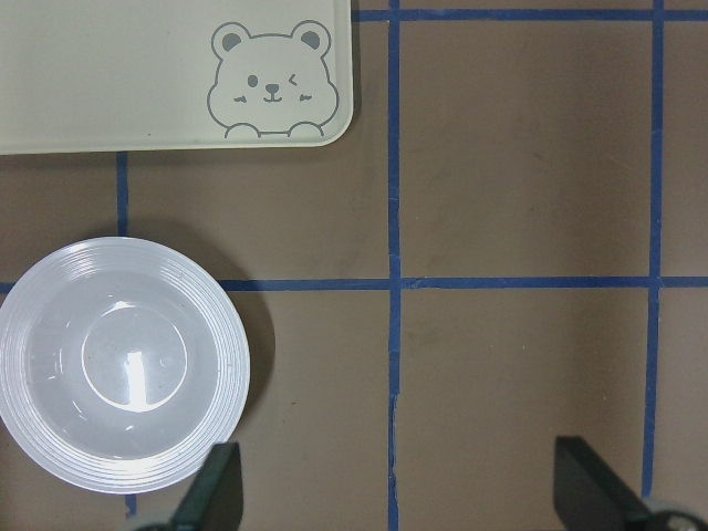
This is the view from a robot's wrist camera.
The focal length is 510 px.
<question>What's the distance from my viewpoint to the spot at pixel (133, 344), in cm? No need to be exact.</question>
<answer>47 cm</answer>
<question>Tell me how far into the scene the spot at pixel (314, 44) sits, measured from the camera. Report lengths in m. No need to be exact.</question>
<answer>0.46 m</answer>
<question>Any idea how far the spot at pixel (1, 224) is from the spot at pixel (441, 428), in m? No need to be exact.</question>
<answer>0.45 m</answer>
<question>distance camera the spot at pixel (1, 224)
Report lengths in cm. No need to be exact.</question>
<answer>47 cm</answer>
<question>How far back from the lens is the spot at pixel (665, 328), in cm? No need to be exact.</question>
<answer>48 cm</answer>
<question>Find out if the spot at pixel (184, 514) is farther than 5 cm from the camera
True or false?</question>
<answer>true</answer>
